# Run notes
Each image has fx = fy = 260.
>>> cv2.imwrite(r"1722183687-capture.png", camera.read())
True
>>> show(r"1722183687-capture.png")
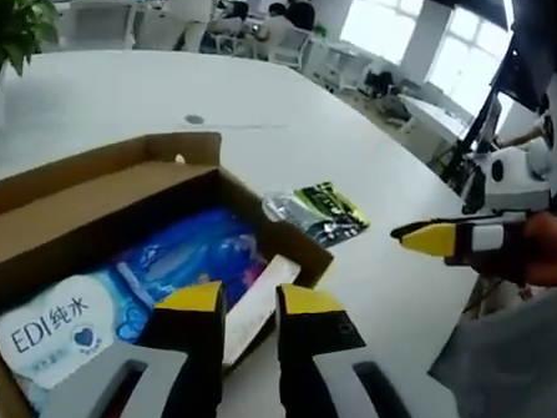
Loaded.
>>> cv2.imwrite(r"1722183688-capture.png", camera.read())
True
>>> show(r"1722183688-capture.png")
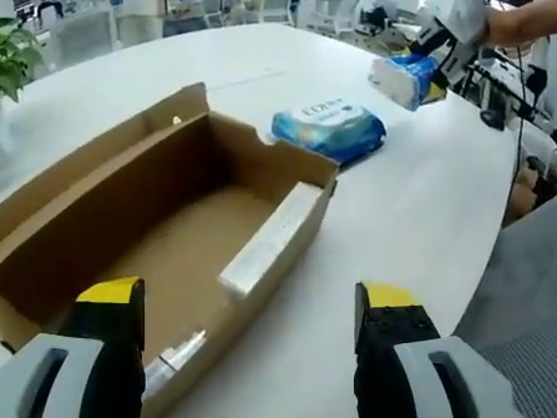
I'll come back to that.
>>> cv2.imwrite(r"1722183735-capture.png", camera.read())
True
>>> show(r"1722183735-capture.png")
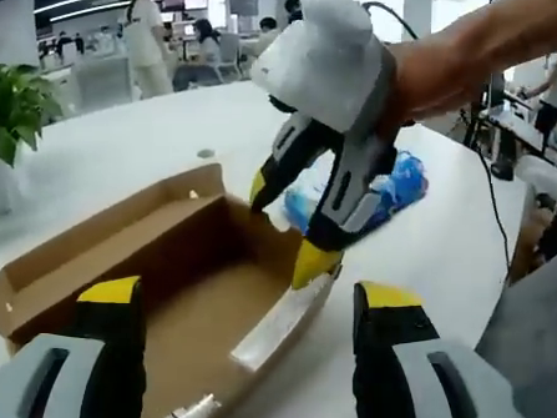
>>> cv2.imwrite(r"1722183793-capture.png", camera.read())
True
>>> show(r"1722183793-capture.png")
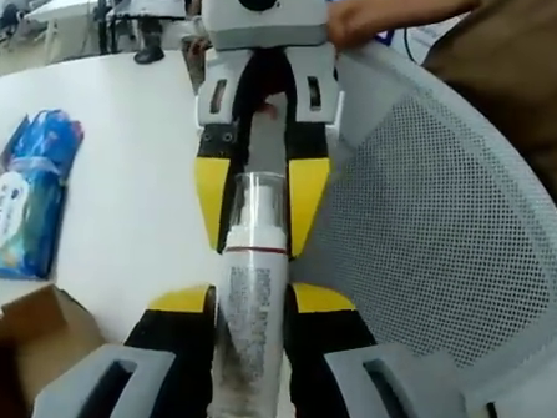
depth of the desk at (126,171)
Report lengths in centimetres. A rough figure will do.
34 centimetres
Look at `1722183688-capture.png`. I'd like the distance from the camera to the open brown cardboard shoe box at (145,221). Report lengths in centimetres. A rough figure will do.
25 centimetres
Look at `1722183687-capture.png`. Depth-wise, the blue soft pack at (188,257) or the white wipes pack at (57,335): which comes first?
the white wipes pack
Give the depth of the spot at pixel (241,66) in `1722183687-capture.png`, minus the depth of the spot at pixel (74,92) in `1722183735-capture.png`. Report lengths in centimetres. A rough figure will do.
-34 centimetres
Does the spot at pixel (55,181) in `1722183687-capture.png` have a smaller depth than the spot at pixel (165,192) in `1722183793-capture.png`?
yes
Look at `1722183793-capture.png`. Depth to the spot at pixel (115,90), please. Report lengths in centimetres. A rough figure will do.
45 centimetres
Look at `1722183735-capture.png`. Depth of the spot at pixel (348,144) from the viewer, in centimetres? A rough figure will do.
17 centimetres
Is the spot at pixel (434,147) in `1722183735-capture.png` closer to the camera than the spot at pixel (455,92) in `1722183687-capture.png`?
yes
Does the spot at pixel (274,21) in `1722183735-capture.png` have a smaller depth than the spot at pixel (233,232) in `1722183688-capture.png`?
no
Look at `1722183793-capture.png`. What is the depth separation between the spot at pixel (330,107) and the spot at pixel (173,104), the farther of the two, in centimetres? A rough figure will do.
33 centimetres
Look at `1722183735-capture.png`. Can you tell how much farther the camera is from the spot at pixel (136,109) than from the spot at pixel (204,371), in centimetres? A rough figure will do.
58 centimetres
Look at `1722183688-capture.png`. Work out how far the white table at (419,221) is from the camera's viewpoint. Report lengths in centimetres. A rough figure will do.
30 centimetres
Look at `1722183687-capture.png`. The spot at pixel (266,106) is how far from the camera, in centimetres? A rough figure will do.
68 centimetres
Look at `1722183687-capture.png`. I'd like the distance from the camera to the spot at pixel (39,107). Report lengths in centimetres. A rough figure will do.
35 centimetres
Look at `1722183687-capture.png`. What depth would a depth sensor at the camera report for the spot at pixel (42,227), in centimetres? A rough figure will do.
16 centimetres
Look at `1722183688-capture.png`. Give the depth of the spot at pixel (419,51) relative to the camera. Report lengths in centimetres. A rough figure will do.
32 centimetres
